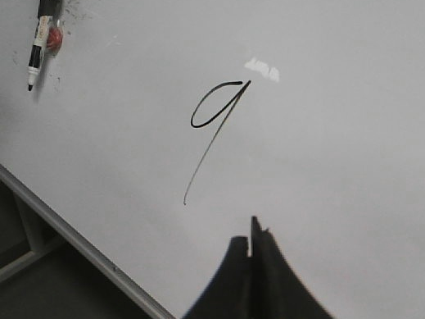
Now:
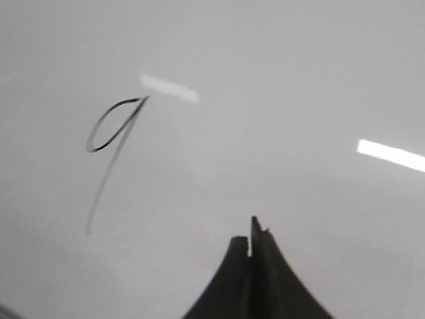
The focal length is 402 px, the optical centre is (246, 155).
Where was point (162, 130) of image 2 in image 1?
[263, 115]
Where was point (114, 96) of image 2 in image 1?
[216, 77]
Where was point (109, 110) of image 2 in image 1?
[213, 89]
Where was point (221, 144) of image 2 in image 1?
[323, 137]
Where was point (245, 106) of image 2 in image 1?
[354, 100]
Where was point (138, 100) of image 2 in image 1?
[241, 84]
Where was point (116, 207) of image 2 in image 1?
[211, 185]
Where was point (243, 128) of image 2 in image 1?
[349, 123]
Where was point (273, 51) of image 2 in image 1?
[393, 44]
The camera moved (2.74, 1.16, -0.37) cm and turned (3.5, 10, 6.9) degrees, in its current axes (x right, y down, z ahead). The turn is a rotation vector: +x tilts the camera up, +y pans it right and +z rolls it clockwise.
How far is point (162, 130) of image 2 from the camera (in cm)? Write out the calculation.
Same point in image 1: (263, 115)
Lens distortion: small
Corrected for the turn = (263, 115) rotated by (-3.5, -10, -6.9) degrees = (189, 142)
Parallax in x = 189 − 162 = 27 px
Pixels from centre = 189 − 246 = -57 px
Depth = (focal length × move right − pixels from centre × move ahead) ÷ parallax = (402 × 2.74 − (-57) × (-0.37)) ÷ 27 = (1101.48 − 21.09) ÷ 27 = 1080.39 ÷ 27 = 40.0 cm
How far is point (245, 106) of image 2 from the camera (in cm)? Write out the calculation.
Same point in image 1: (354, 100)
Lens distortion: small
Corrected for the turn = (354, 100) rotated by (-3.5, -10, -6.9) degrees = (275, 118)
Parallax in x = 275 − 245 = 30 px
Pixels from centre = 275 − 246 = 29 px
Depth = (focal length × move right − pixels from centre × move ahead) ÷ parallax = (402 × 2.74 − 29 × (-0.37)) ÷ 30 = (1101.48 − (-10.73)) ÷ 30 = 1112.21 ÷ 30 = 37.1 cm
